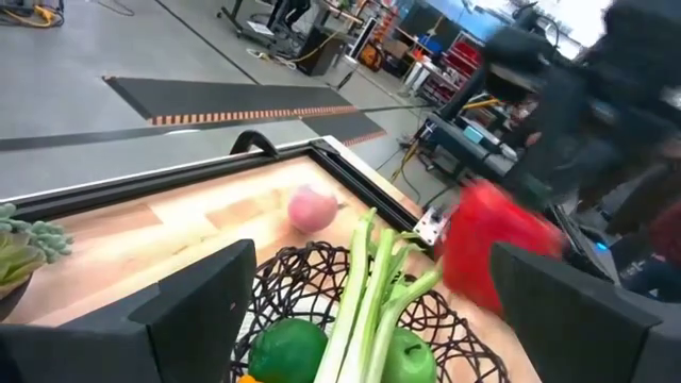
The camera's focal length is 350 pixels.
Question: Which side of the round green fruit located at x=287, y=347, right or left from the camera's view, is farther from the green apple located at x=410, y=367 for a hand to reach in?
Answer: Left.

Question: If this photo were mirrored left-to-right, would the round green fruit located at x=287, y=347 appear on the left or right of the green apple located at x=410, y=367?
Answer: Right.

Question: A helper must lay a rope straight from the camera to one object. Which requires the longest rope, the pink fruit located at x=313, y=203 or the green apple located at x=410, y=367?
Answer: The pink fruit.

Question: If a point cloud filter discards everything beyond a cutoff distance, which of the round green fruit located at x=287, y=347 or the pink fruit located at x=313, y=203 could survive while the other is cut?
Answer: The round green fruit.

